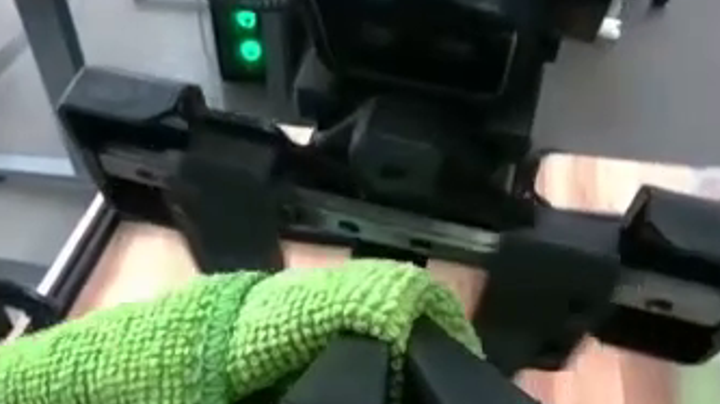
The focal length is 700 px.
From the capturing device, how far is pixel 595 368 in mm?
600

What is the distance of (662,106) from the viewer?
238.1cm

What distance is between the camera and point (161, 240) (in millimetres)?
709

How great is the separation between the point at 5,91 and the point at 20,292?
82.23 inches

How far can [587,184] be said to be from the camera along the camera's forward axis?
758 millimetres

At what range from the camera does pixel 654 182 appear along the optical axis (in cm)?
76.0

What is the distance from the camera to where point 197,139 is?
0.175 metres

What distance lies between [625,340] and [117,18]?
2893mm

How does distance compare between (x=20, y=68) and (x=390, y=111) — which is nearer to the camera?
(x=390, y=111)

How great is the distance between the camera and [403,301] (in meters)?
0.097

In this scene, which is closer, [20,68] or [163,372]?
[163,372]

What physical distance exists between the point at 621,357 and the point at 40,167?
6.048 ft

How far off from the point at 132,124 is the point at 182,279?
0.521 metres

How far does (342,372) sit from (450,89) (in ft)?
0.326

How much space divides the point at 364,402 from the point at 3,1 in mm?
3319

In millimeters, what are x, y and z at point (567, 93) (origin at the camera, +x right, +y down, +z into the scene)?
(704, -366, 2432)

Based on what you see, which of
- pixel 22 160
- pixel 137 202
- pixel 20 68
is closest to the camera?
pixel 137 202

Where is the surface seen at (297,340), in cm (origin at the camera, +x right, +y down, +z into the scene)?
(-0.9, 2.0, 9.9)

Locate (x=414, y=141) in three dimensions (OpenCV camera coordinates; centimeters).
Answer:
(1.3, -1.4, 16.9)

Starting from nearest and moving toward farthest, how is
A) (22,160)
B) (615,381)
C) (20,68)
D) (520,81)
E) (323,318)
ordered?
(323,318) < (520,81) < (615,381) < (22,160) < (20,68)

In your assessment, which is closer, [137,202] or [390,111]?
[390,111]

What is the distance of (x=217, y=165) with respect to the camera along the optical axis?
0.168m

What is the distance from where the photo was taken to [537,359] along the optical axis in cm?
18.2
